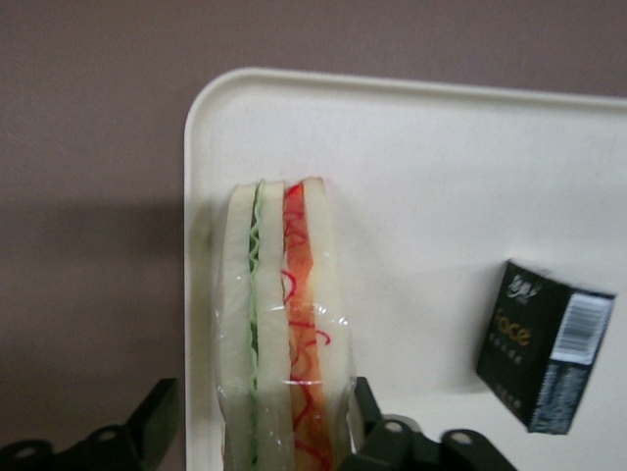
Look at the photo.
As far as I can tell, point [251, 79] is 19 centimetres from the camera.
Relative to the camera, point [312, 443] sits at a depth of 13 centimetres.
The segment joining point [495, 106] and point [563, 326] has a length of 12 centimetres.
The estimated distance from point [295, 353] to point [312, 443] is 3 centimetres.
Comparing point [295, 353] with point [495, 106], the nearer to the camera is point [295, 353].
The estimated depth of point [563, 326] from the camera is 17 centimetres.
